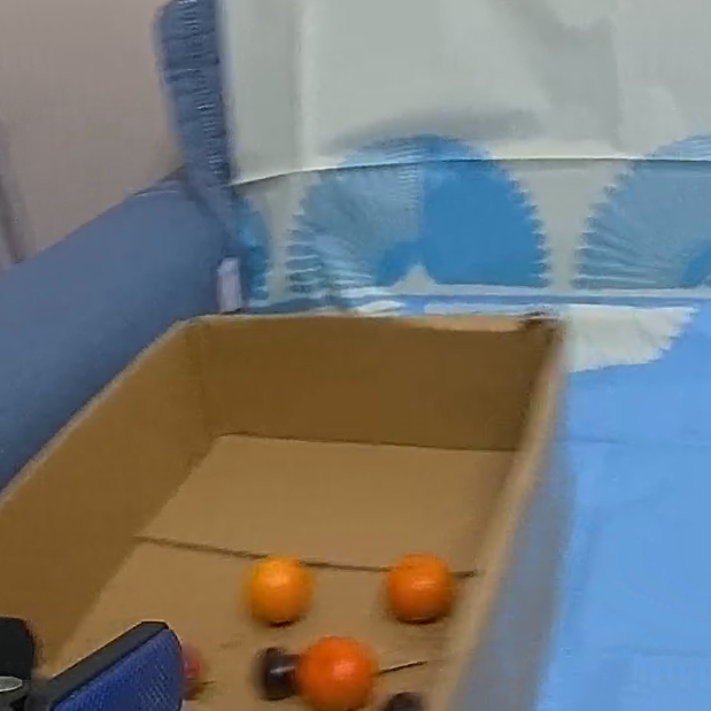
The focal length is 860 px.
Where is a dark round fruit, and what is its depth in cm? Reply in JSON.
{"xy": [271, 667], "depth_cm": 41.7}
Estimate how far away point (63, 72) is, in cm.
101.8
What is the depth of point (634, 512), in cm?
56.6
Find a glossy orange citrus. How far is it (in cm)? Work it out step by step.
Location: (417, 589)
Edge pixels: (384, 588), (455, 588)
Apparent span = 455 - 384 = 71 px
True span ≈ 3.9 cm
Depth = focal length · true span / apparent span = 860 · 3.9 / 71 = 47.2 cm
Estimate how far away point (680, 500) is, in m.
0.567
